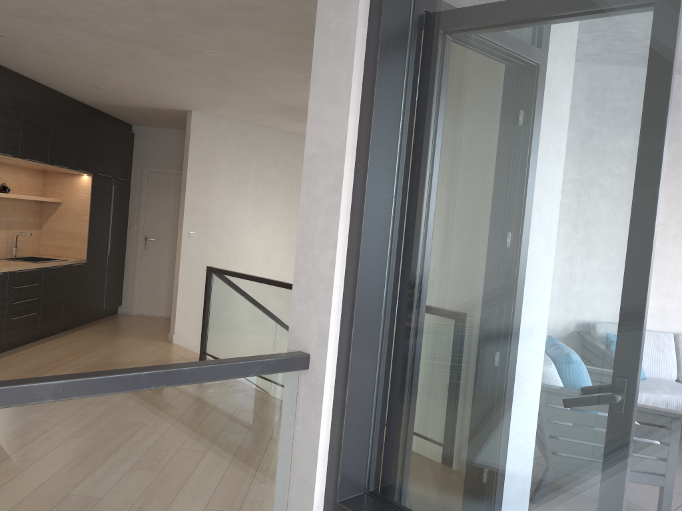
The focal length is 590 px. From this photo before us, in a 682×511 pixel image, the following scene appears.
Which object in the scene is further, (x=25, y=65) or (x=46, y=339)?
(x=46, y=339)

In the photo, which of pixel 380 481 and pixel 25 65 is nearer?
pixel 380 481

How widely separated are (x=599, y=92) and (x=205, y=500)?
59.8 inches

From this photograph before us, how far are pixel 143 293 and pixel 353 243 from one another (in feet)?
23.9

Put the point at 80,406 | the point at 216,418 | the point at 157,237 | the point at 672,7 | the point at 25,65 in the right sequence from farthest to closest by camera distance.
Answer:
1. the point at 157,237
2. the point at 25,65
3. the point at 216,418
4. the point at 80,406
5. the point at 672,7

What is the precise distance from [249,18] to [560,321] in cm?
279

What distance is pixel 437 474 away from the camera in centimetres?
172

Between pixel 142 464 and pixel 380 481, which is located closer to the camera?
pixel 142 464

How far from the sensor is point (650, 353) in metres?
1.31

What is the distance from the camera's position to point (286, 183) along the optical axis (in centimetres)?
779

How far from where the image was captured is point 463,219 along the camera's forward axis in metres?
1.69

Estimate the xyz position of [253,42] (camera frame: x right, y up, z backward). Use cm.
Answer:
(-59, 143, -396)

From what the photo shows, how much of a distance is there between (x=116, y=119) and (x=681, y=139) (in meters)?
7.72

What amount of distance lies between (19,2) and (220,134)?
11.5ft

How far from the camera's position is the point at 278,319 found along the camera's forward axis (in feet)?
17.0

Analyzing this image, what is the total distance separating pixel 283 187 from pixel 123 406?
6.38 metres

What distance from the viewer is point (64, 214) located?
7237 mm

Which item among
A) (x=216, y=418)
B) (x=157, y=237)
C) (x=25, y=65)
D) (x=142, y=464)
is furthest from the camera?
(x=157, y=237)

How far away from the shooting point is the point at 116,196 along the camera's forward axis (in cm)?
799

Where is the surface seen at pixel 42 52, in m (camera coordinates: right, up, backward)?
(-2.40, 1.63, -4.75)

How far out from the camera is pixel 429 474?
1.74 m

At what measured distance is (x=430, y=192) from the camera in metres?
1.78

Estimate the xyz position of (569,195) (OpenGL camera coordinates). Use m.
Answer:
(0.56, 0.15, -1.46)
